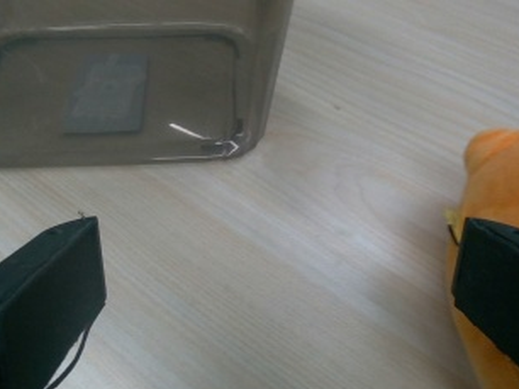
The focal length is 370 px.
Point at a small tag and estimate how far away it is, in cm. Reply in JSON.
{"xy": [104, 109], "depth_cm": 23.8}
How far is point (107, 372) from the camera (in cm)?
16.6
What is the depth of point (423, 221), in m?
0.20
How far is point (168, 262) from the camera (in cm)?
19.1
